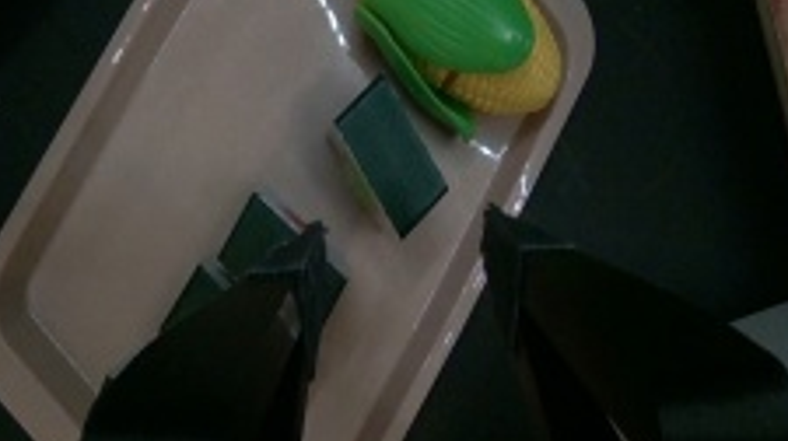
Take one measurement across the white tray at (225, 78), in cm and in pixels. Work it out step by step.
Physical size ≈ 15.3 cm
Opposite edges: (98, 63), (481, 282)
Apparent size = √((481 − 98)² + (282 − 63)²) = 441 px
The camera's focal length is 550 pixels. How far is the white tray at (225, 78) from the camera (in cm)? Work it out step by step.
Distance from the camera = focal length × physical size ÷ apparent size = 550 × 15.3 ÷ 441 = 19.1 cm
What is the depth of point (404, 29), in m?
0.186
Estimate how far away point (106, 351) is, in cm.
20.1
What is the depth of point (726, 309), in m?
0.229
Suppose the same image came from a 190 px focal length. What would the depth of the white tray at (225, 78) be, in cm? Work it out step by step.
Distance from the camera = focal length × physical size ÷ apparent size = 190 × 15.3 ÷ 441 = 6.6 cm
